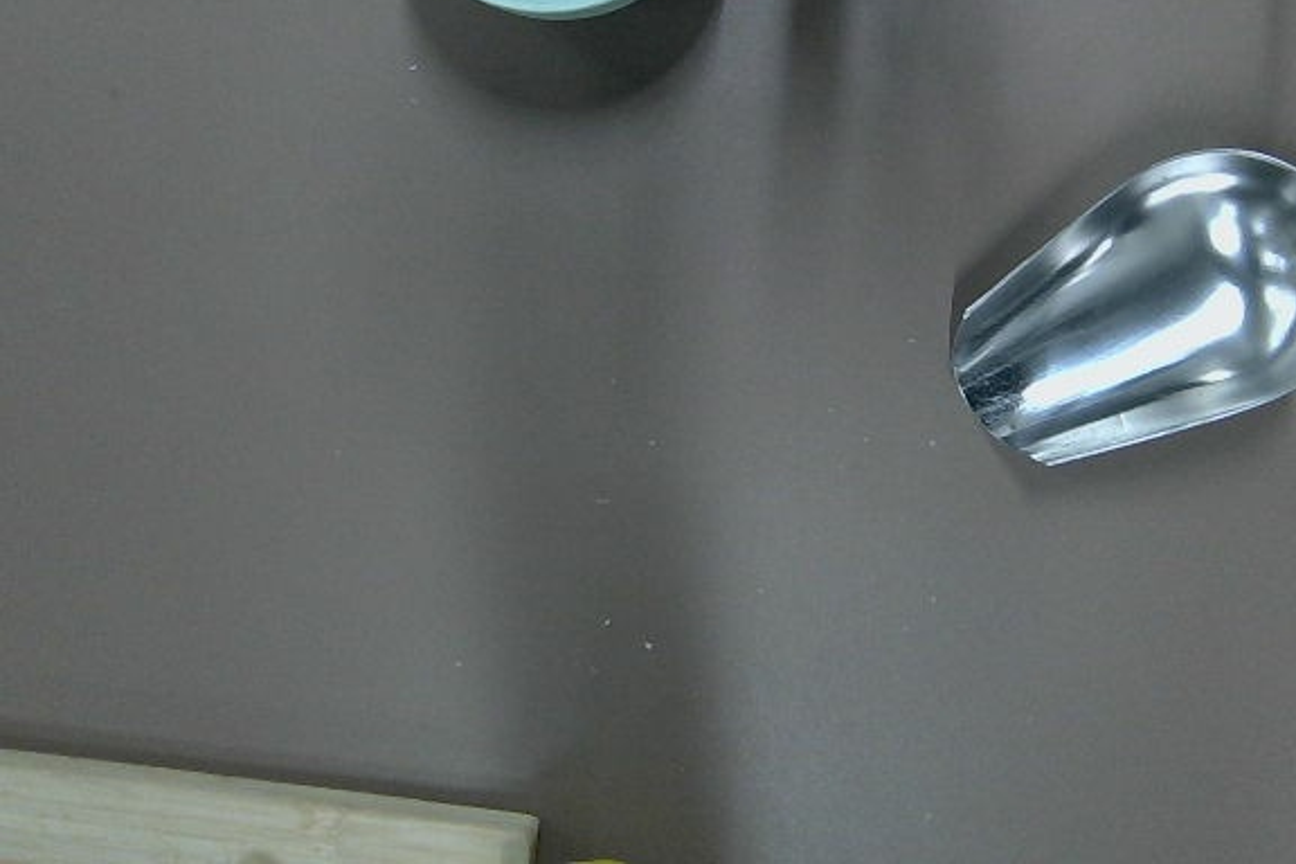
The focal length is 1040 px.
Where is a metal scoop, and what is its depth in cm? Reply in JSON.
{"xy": [1198, 295], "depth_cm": 39.6}
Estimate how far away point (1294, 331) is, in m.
0.387
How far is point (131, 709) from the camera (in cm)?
43.7
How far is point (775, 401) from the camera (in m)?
0.431
